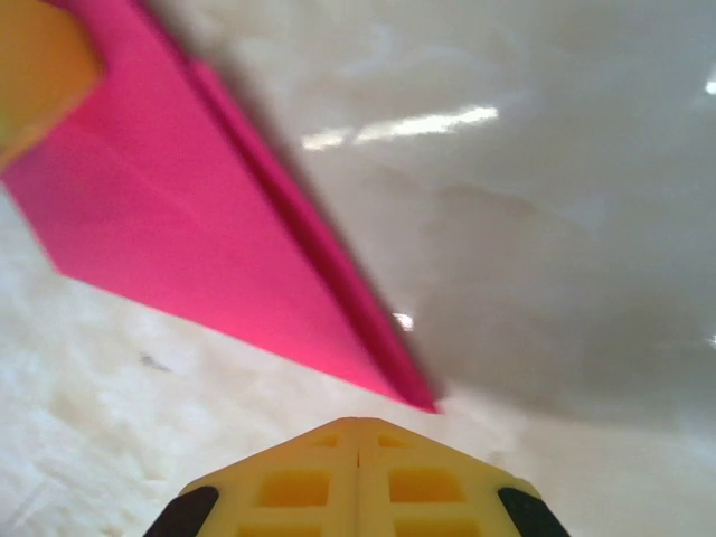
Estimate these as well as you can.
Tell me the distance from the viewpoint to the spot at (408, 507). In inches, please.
Around 2.3 inches
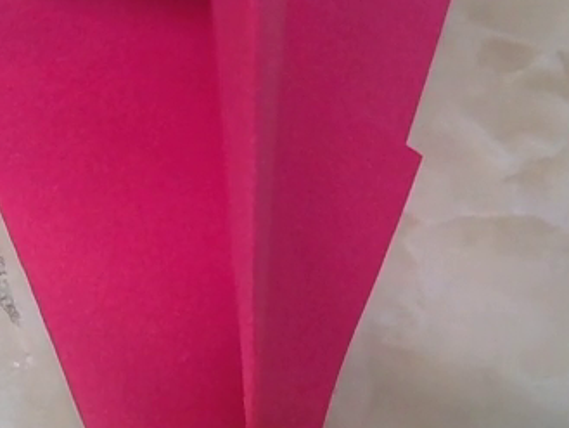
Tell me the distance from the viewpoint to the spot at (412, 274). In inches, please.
Around 4.7 inches
